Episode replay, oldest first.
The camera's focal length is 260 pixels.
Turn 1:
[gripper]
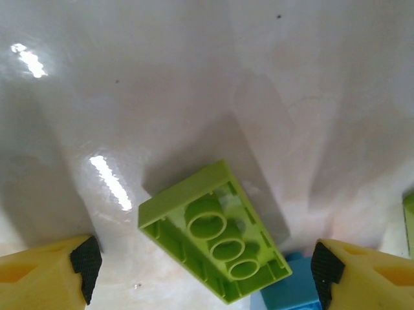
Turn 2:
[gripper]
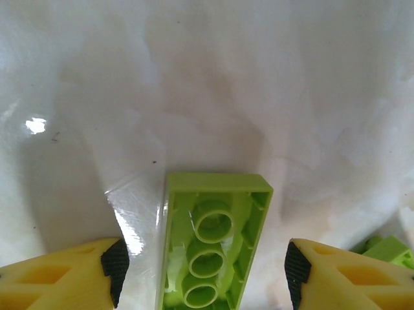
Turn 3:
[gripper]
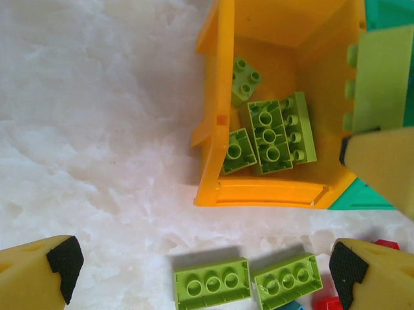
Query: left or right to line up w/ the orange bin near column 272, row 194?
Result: To center on the orange bin near column 272, row 194, the arm must translate right.
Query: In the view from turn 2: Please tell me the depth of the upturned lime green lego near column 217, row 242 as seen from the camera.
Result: The depth at the upturned lime green lego near column 217, row 242 is 8.5 cm.
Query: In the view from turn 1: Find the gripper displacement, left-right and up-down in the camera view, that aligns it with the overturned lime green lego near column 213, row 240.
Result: The alignment correction needed for the overturned lime green lego near column 213, row 240 in the end effector's frame is 0.3 cm right and 0.6 cm up.
